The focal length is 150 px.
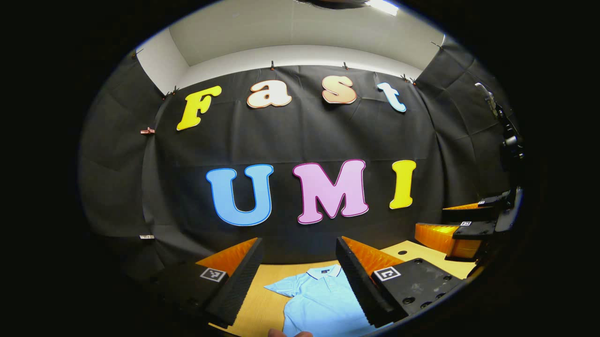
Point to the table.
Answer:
(259,283)

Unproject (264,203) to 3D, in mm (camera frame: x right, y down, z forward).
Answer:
(-145, 159, 606)

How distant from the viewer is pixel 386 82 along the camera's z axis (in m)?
0.66

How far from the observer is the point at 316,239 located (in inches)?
24.45

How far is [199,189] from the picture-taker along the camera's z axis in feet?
1.93

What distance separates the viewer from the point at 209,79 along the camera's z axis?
26.56 inches

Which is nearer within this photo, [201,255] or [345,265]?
[345,265]

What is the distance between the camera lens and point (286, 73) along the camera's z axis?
70.0 cm

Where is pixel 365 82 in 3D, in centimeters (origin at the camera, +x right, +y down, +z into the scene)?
(38.7, -58.1, 66.5)

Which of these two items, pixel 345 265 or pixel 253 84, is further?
pixel 253 84

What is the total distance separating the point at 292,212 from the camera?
0.62 meters

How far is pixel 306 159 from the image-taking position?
63.6 centimetres

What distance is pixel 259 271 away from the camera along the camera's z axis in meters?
0.60

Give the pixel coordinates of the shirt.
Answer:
[318,299]

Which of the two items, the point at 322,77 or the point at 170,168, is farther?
the point at 322,77

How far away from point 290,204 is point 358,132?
48.1cm

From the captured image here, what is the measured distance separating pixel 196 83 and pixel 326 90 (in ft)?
2.81

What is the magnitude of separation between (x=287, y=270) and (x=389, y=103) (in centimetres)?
114.2

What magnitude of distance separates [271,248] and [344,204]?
42.2 centimetres
